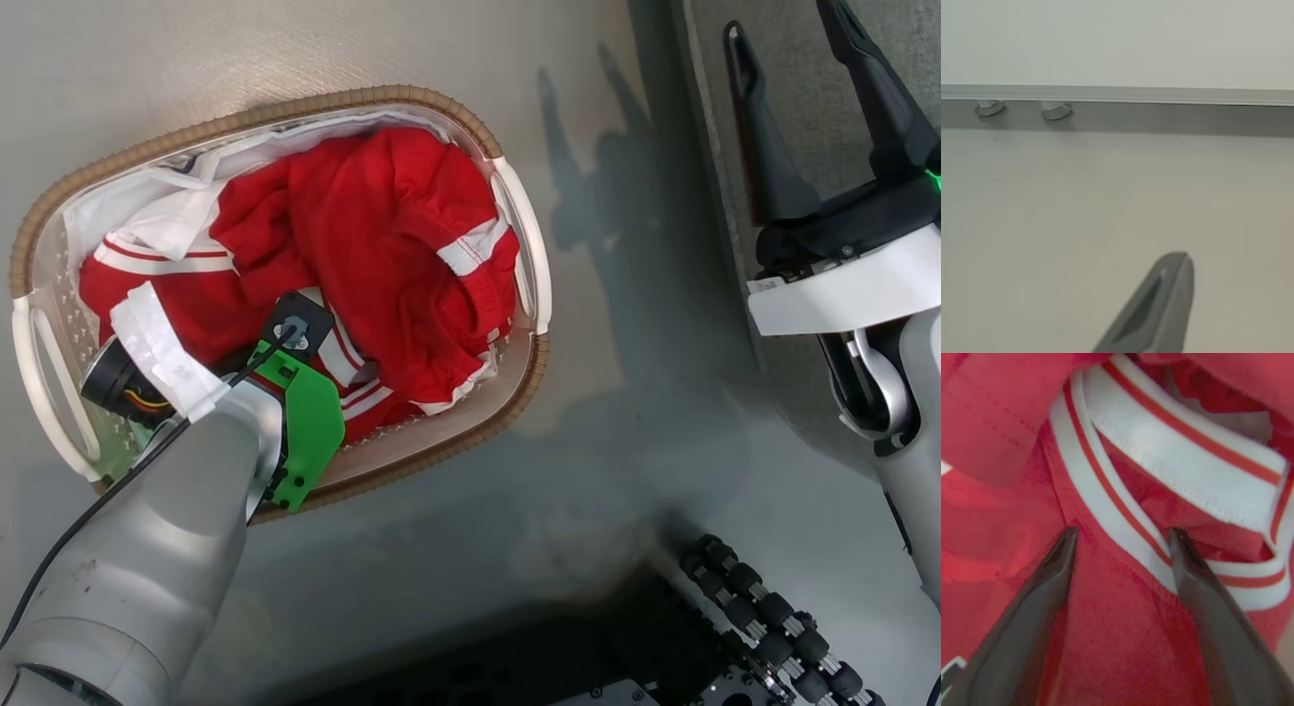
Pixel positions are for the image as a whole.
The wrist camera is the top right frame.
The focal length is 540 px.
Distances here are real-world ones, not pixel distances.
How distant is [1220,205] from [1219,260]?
7.5 cm

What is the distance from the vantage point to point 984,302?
568mm

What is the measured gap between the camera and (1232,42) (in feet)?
1.818

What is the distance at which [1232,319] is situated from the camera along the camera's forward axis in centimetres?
46.9

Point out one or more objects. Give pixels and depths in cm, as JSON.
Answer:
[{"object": "floor", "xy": [1237, 195], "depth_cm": 58.0}]

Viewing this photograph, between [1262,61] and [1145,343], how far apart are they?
0.511 metres

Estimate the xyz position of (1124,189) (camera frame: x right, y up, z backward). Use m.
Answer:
(0.008, -0.015, -0.635)

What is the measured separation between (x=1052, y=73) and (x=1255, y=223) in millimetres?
284

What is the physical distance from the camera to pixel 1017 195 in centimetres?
67.3

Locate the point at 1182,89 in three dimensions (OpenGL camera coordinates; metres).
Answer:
(0.070, 0.095, -0.613)

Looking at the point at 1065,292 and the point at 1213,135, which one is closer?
the point at 1065,292

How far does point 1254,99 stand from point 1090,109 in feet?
0.826

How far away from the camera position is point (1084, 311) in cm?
52.5

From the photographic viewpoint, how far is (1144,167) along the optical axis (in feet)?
2.141

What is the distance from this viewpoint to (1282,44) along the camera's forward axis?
21.10 inches

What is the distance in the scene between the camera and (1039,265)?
1.915 ft

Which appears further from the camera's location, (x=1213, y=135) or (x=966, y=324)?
(x=1213, y=135)

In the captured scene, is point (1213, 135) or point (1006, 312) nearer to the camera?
point (1006, 312)
